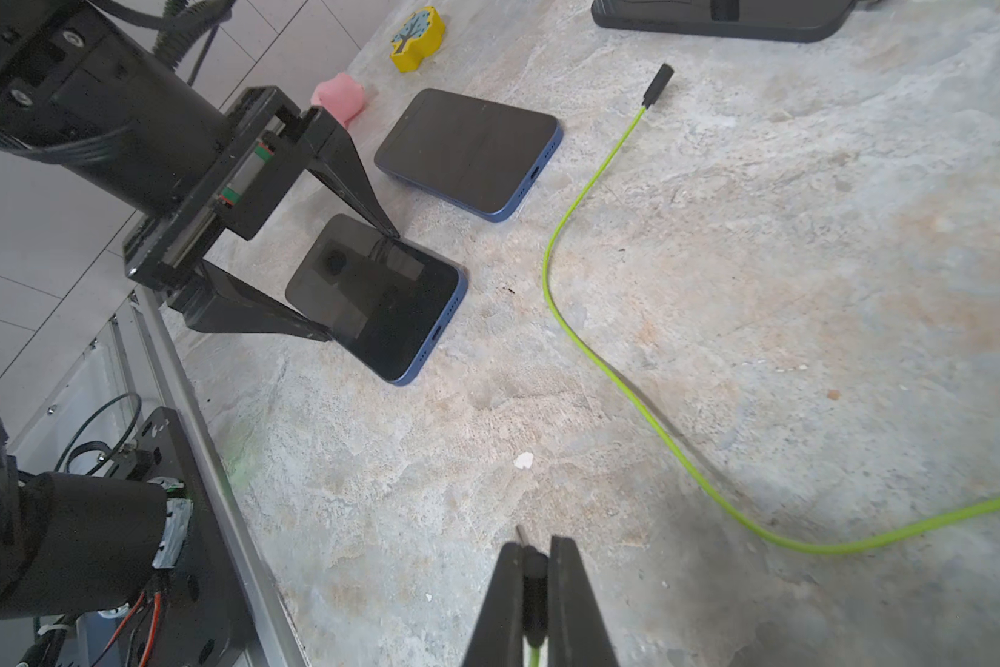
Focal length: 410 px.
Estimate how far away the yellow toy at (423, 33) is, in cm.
34.7
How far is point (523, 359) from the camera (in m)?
0.20
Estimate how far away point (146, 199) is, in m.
0.19
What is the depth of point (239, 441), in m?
0.27
